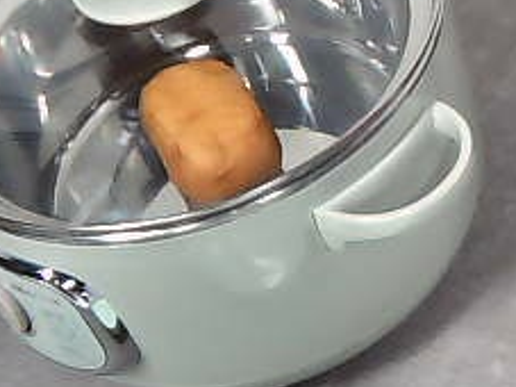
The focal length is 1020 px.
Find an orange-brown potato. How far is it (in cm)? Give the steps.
Position in the image: (217, 144)
Endpoints: (160, 152), (255, 104)
Size in the image = sqrt((255 - 160)^2 + (152 - 104)^2) = 106 px
Actual size ≈ 5.0 cm
Distance = focal length * actual size / size in the image = 1020 * 5.0 / 106 = 48.1 cm
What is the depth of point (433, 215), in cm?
40.8
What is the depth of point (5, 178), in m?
0.469
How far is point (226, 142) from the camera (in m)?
0.470
